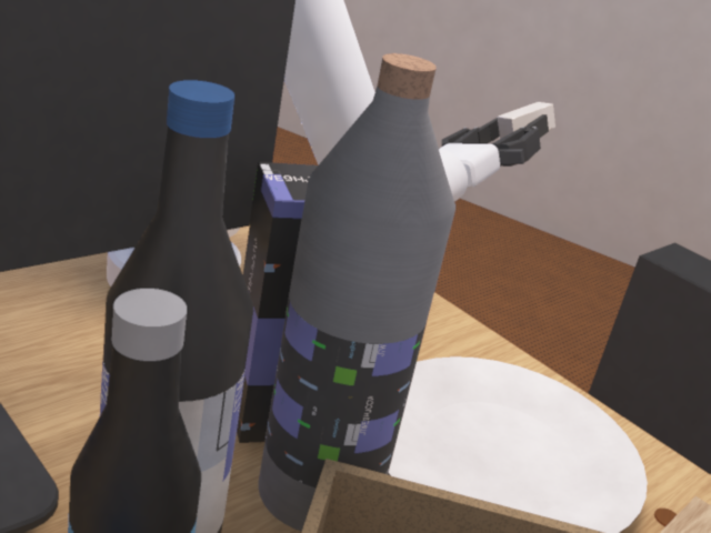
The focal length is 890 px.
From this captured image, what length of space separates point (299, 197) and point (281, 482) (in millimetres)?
188

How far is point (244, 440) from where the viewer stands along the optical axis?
2.151ft

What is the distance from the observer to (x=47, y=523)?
558 mm

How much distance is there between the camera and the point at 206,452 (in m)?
0.475

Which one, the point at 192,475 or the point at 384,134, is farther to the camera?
the point at 384,134

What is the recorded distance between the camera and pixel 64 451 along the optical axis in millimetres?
617

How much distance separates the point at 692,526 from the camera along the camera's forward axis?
2.033ft

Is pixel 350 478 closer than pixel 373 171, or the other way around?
pixel 373 171

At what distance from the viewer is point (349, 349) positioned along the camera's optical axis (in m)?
0.520

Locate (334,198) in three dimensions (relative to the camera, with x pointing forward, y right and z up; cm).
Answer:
(48.9, -1.1, 3.8)

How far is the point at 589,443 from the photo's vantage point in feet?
2.354

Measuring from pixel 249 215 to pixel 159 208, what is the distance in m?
0.224

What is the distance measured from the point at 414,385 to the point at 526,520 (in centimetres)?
22.4

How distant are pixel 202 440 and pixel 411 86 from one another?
0.219m

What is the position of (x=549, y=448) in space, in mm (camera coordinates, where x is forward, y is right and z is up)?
(712, 156, -146)

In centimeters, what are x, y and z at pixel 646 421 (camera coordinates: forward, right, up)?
(214.1, 70.2, -37.4)

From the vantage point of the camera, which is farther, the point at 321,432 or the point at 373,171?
the point at 321,432

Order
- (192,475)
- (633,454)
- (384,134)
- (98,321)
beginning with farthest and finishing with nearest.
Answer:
(98,321) > (633,454) > (384,134) > (192,475)

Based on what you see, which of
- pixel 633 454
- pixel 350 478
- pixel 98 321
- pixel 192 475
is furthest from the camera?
pixel 98 321

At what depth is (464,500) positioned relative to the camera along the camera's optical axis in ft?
1.752

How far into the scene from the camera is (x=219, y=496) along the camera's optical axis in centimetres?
50.6

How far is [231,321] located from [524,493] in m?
0.317

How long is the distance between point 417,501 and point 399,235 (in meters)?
0.167
